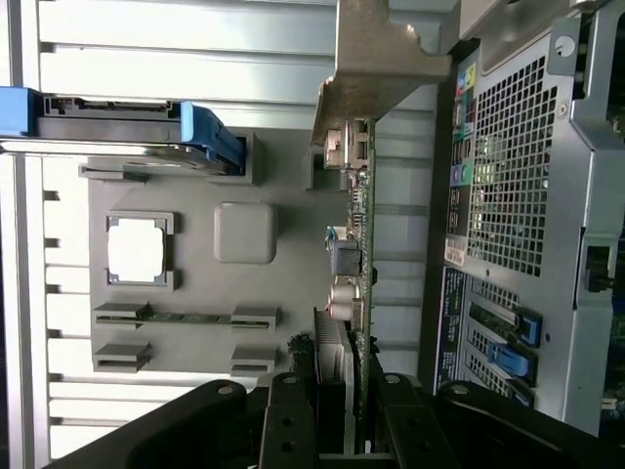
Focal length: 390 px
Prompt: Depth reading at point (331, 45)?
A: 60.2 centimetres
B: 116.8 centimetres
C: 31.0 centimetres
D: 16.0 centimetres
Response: C: 31.0 centimetres

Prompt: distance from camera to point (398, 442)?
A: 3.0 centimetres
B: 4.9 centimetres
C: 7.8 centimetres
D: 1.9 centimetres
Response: C: 7.8 centimetres

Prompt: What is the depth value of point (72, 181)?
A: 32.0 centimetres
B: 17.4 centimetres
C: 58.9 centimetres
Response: A: 32.0 centimetres

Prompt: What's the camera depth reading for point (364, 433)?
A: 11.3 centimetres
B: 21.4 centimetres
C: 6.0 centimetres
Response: A: 11.3 centimetres

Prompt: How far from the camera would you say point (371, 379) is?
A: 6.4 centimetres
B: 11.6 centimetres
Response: B: 11.6 centimetres

